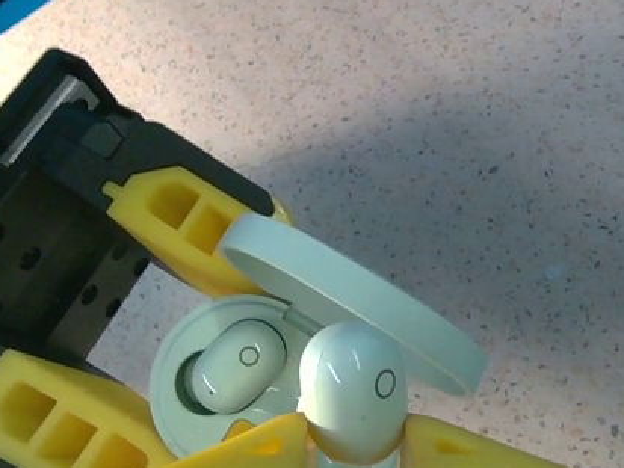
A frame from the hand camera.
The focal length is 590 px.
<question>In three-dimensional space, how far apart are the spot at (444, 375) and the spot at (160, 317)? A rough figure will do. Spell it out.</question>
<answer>twenty-five centimetres</answer>
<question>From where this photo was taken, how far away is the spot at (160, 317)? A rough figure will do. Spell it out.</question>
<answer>thirty-three centimetres</answer>
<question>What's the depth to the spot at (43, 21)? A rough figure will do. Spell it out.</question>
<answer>fifty-one centimetres</answer>
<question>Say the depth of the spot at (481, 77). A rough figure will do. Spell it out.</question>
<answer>thirty-three centimetres</answer>
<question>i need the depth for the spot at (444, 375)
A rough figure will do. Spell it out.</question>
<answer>eleven centimetres</answer>
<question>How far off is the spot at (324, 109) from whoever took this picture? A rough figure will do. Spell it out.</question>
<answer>thirty-six centimetres</answer>
